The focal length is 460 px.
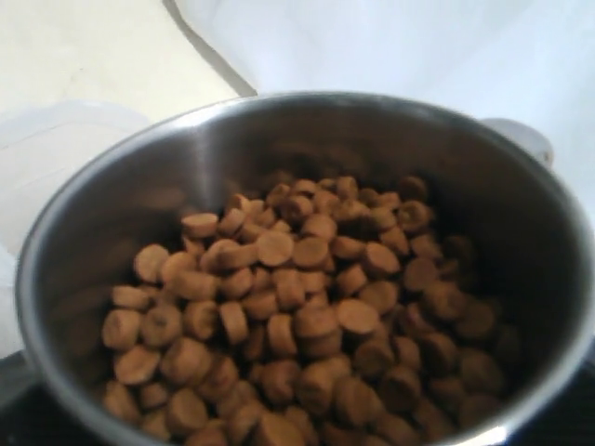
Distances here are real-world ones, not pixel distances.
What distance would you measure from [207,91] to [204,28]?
0.240 ft

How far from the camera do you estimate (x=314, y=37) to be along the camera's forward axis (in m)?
0.432

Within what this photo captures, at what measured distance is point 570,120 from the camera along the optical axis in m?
0.335

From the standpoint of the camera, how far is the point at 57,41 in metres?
0.428

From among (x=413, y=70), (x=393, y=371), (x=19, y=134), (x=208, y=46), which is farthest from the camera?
(x=208, y=46)

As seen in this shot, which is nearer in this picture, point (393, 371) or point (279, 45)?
point (393, 371)

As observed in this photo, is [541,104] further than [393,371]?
Yes

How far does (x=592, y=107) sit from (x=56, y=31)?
1.497 ft

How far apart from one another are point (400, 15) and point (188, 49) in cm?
24.5

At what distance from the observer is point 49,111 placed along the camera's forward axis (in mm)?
188

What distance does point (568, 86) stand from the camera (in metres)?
0.325

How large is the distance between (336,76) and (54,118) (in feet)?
0.977

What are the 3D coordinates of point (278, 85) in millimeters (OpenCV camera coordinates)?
(-19, -127, 483)

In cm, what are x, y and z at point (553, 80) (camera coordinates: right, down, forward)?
(18.3, -8.9, 32.9)

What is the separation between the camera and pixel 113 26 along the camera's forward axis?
18.74 inches

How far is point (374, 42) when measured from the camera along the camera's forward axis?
0.399 m

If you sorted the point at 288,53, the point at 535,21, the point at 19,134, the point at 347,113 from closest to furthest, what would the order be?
the point at 347,113
the point at 19,134
the point at 535,21
the point at 288,53

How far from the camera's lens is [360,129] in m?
0.113

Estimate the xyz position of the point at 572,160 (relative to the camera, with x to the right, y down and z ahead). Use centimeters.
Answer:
(20.6, -3.4, 34.6)

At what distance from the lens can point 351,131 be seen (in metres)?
0.114

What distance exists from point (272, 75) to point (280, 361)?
17.29 inches

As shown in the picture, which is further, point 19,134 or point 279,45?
point 279,45

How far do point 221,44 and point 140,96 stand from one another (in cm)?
11.2
